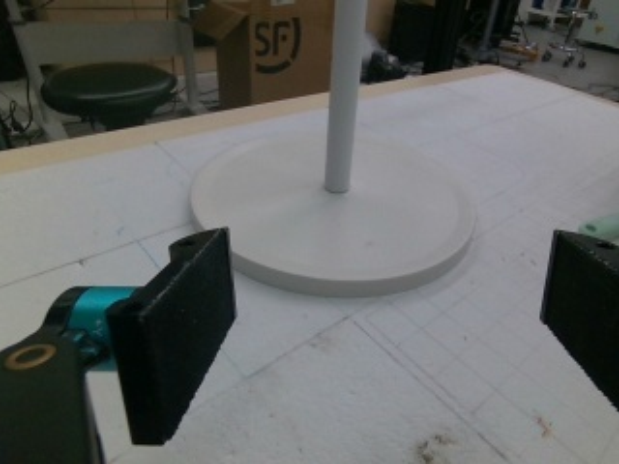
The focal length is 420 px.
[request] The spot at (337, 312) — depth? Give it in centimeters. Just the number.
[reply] 22.6
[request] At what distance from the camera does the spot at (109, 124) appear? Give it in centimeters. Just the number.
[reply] 104.7
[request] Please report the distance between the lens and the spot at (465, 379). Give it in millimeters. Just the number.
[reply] 193
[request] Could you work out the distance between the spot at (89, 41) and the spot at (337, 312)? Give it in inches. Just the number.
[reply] 71.6
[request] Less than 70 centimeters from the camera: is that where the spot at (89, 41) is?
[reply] no
